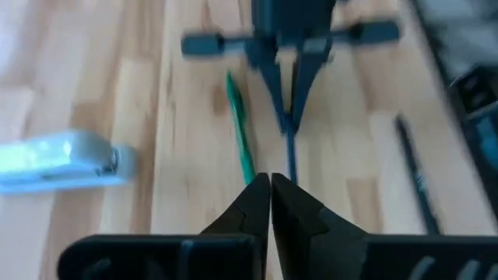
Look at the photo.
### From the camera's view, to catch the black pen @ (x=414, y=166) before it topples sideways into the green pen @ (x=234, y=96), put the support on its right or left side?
left

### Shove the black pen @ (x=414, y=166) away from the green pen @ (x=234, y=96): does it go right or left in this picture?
right

